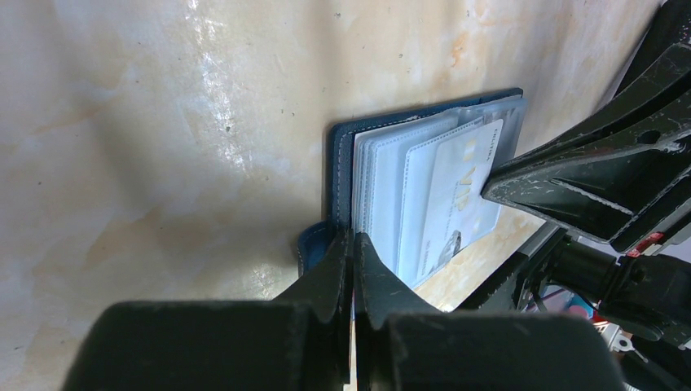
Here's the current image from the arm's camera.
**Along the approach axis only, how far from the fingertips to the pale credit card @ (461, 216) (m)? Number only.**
0.041

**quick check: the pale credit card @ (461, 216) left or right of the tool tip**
right

